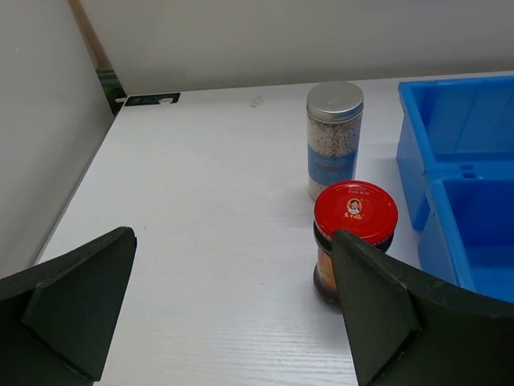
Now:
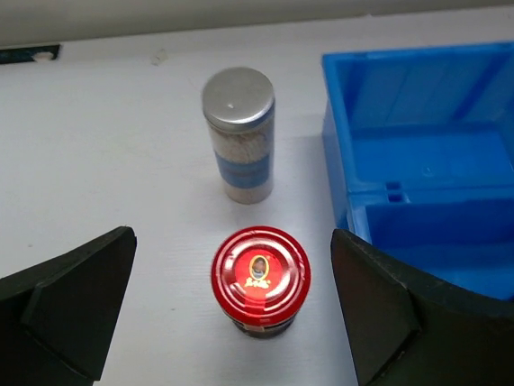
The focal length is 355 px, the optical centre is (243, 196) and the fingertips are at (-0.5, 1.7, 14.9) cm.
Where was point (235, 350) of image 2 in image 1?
[317, 318]
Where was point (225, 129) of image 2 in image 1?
[323, 119]
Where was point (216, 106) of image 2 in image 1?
[317, 103]
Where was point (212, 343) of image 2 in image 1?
[297, 312]
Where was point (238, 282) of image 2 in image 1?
[337, 217]
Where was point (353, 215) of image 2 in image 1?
[431, 185]
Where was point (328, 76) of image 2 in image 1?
[405, 97]
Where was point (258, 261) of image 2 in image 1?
[353, 202]
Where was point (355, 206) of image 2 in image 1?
[433, 179]
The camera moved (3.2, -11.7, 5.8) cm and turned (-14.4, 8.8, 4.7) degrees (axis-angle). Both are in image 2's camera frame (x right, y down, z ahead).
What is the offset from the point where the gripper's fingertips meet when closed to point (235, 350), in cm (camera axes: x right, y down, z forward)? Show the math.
Same point in image 1: (317, 318)
Lens distortion: small
Corrected for the turn = (317, 318) rotated by (14.4, -8.8, -4.7) degrees = (265, 219)
Parallax in y = 219 - 350 = -131 px
Pixels from centre = 219 - 196 = 23 px
Depth = (focal length * move down - pixels from centre * move ahead) / parallax = (355 * (-11.7) - 23 * 5.8) / (-131) = (-4153.5 - 133.4) / (-131) = -4286.9 / (-131) = 32.7 cm
Right of the camera = (x - centre x) * depth / focal length = (235 - 243) * 32.7 / 355 = -0.7 cm
Down from the camera = (y - centre y) * depth / focal length = (350 - 196) * 32.7 / 355 = 14.2 cm
Offset = (right, down, depth) - fingertips = (-0.7, 14.2, 32.7) - (-0.5, 1.7, 14.9) = (-0.2, 12.5, 17.8) cm
Would closing now pinch that exact spot? no
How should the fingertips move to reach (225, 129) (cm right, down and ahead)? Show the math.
Same point in image 1: (323, 119)
Lens distortion: small
Corrected for the turn = (323, 119) rotated by (14.4, -8.8, -4.7) degrees = (261, 16)
Parallax in y = 16 - 129 = -113 px
Pixels from centre = 16 - 196 = -180 px
Depth = (focal length * move down - pixels from centre * move ahead) / parallax = (355 * (-11.7) - (-180) * 5.8) / (-113) = (-4153.5 - (-1044)) / (-113) = -3109.5 / (-113) = 27.5 cm
Right of the camera = (x - centre x) * depth / focal length = (225 - 243) * 27.5 / 355 = -1.4 cm
Down from the camera = (y - centre y) * depth / focal length = (129 - 196) * 27.5 / 355 = -5.2 cm
Offset = (right, down, depth) - fingertips = (-1.4, -5.2, 27.5) - (-0.5, 1.7, 14.9) = (-0.9, -6.9, 12.6) cm
Would closing now pinch that exact spot? no
